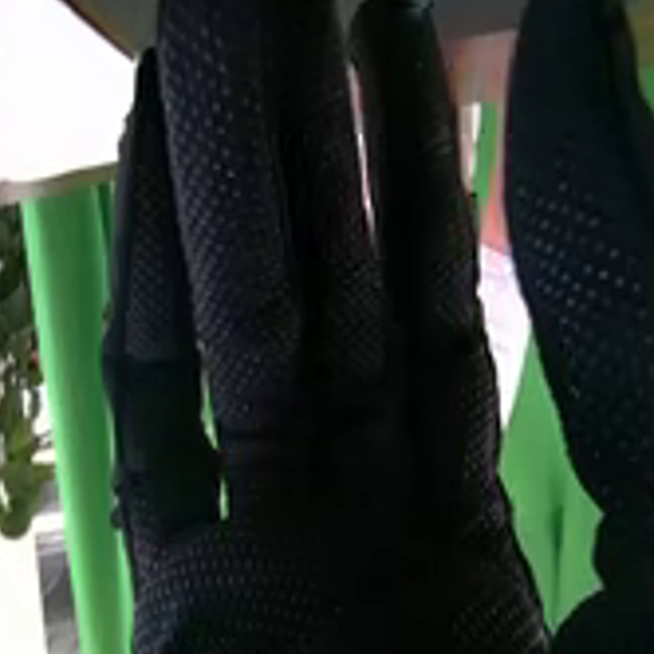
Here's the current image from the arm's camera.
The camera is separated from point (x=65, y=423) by 1267 mm.
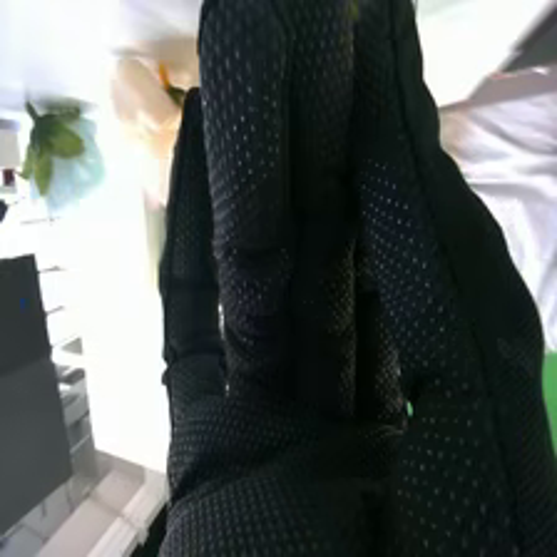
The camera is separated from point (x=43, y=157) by 163 mm.
